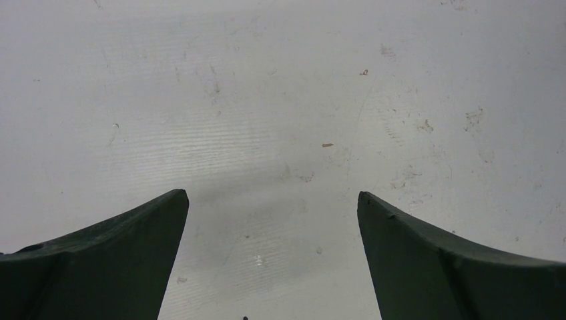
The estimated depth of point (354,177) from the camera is 31.0 centimeters.
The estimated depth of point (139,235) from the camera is 10.0 centimeters.
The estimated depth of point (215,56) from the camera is 28.3 centimeters.
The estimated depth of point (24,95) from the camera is 24.5 centimeters.
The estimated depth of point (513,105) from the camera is 36.2 centimeters.
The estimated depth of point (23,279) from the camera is 5.6 centimeters.
